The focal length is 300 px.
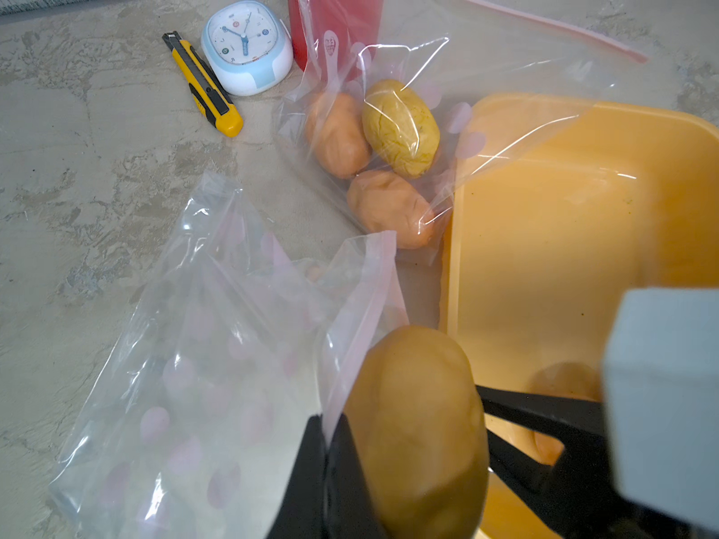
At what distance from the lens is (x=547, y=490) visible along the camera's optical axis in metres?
0.145

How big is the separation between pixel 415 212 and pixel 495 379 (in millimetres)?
174

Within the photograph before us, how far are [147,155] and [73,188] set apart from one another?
89mm

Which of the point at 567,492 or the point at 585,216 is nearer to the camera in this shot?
the point at 567,492

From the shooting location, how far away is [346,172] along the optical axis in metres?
0.304

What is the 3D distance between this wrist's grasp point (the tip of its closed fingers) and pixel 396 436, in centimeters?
2.7

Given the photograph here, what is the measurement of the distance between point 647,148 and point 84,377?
24.08 inches

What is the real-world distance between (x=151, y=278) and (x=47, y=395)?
0.141 meters

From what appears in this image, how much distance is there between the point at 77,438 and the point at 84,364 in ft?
0.210

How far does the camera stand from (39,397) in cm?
26.5

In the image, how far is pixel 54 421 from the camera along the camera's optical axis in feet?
0.863

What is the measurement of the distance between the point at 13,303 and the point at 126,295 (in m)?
0.120

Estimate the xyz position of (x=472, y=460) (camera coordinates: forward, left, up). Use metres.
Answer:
(0.111, -0.038, -0.062)

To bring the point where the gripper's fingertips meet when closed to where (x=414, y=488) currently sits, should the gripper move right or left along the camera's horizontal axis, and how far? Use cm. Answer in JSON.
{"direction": "right", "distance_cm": 2.8}

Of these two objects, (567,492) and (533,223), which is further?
(533,223)

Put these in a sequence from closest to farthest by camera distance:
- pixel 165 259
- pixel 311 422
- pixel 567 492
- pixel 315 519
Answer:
1. pixel 315 519
2. pixel 311 422
3. pixel 567 492
4. pixel 165 259

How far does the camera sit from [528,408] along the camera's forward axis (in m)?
0.137

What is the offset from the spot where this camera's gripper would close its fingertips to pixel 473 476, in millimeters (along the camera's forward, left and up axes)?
(14, -49, -18)

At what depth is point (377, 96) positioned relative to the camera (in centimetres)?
26.9

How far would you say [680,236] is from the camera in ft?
1.159

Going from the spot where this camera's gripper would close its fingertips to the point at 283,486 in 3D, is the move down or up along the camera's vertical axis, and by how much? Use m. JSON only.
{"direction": "down", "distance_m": 0.133}

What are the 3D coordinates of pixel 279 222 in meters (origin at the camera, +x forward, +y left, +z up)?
(0.325, 0.091, 0.050)

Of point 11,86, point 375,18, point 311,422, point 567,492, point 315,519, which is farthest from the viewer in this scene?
point 11,86

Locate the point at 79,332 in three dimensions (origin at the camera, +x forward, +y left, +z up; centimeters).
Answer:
(28.0, 28.9, -6.1)

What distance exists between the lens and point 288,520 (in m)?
0.060

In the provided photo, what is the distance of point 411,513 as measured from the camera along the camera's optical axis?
10.1 cm

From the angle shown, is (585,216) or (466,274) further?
(585,216)
